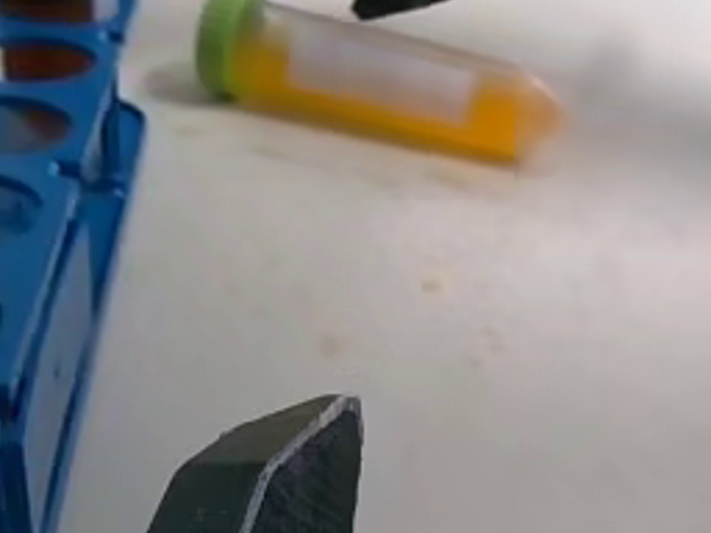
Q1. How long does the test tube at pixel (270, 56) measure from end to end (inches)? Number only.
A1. 4.3

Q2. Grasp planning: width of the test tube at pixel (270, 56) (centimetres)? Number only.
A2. 3.0

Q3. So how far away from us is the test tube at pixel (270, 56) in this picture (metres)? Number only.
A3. 0.332

